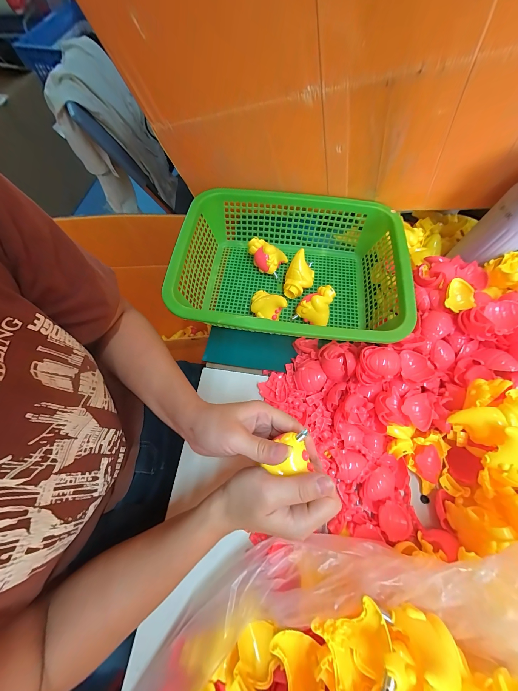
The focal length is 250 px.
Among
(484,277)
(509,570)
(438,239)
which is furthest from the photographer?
(438,239)

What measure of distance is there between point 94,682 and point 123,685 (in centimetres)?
89.3

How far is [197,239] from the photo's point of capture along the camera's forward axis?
16.47 inches

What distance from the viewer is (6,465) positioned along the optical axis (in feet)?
0.628

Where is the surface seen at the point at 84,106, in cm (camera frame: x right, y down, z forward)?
(-41.2, -56.3, 58.0)

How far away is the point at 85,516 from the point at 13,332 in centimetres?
18.4

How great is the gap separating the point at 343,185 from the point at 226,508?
48.8cm

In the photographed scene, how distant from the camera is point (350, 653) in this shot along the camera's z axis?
8.55 inches

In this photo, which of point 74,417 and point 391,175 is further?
point 391,175

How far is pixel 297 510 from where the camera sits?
0.701ft

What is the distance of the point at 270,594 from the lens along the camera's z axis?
24.8 cm

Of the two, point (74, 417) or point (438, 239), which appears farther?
point (438, 239)

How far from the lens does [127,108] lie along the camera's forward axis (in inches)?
28.94

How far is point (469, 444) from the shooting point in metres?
0.311

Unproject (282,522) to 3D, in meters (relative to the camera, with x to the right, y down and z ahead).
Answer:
(0.020, 0.149, 0.208)

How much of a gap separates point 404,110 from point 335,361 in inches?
12.72

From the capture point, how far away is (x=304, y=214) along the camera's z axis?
1.458ft

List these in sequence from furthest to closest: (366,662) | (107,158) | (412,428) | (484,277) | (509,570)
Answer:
1. (107,158)
2. (484,277)
3. (412,428)
4. (366,662)
5. (509,570)

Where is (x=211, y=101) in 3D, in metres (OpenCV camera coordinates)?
(-0.053, -0.271, 0.273)

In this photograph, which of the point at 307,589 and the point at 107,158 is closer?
the point at 307,589

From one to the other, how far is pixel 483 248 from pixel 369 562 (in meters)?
0.439

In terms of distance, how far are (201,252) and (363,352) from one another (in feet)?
1.035

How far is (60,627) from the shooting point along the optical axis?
0.216 meters
